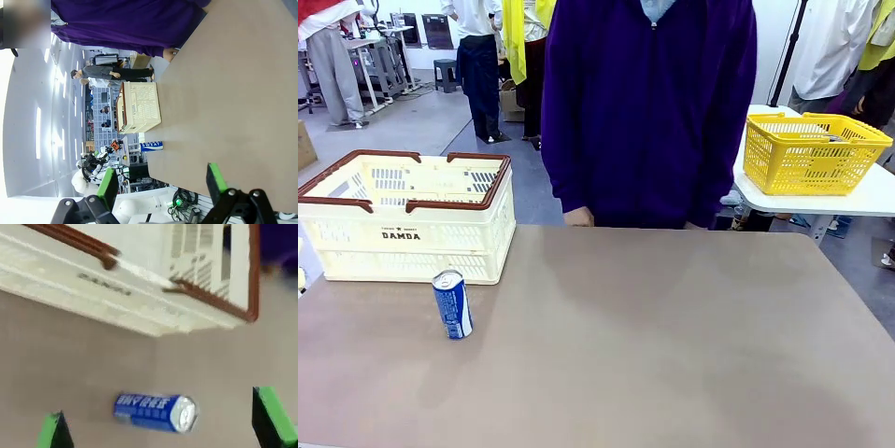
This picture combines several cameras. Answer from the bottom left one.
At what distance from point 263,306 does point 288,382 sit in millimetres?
225

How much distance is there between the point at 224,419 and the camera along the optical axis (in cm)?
68.3

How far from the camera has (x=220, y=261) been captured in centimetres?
51.4

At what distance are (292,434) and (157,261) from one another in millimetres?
530

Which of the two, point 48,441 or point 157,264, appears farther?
point 157,264

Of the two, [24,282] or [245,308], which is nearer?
[24,282]

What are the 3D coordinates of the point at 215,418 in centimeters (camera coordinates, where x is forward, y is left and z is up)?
(66.5, -13.3, -16.7)

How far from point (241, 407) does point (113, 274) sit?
50.9 centimetres

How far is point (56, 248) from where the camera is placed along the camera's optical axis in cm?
28.7

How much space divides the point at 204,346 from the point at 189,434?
173mm

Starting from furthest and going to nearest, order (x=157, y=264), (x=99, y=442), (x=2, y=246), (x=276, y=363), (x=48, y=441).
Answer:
(x=276, y=363) > (x=157, y=264) > (x=99, y=442) > (x=2, y=246) > (x=48, y=441)

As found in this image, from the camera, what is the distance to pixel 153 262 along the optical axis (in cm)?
59.6

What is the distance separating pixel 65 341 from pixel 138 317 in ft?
0.364

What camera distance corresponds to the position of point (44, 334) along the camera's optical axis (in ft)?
1.520

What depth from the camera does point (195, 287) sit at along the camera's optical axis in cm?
35.9

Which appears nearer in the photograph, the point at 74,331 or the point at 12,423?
the point at 12,423

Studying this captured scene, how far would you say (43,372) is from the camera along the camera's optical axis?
0.457m

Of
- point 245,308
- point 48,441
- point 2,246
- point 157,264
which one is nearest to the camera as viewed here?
point 48,441

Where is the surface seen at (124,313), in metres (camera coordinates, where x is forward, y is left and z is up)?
(0.468, 0.033, 0.031)

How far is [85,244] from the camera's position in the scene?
0.280 m

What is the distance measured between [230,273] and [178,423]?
0.751ft

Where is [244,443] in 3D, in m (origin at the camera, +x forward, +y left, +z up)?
(0.719, -0.213, -0.243)

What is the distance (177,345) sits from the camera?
0.618 m
